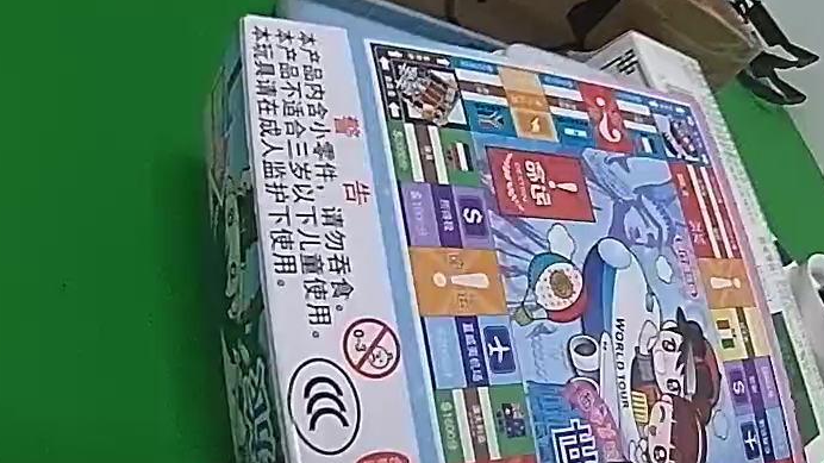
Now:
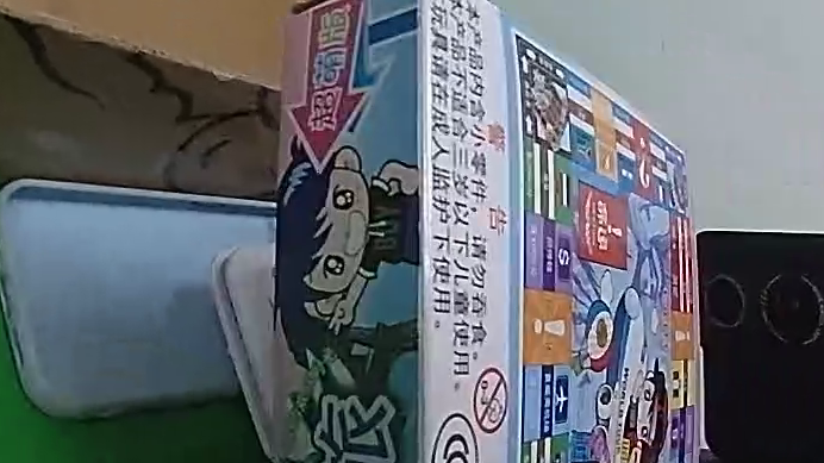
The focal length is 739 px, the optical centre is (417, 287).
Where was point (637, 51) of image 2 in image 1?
out of view
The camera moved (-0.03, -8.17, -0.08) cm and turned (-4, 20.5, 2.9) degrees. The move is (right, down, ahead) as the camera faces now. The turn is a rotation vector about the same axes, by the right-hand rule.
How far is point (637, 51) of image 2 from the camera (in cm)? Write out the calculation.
Match in image 1: out of view, so can't triangulate
Estimated depth: about 71.9 cm
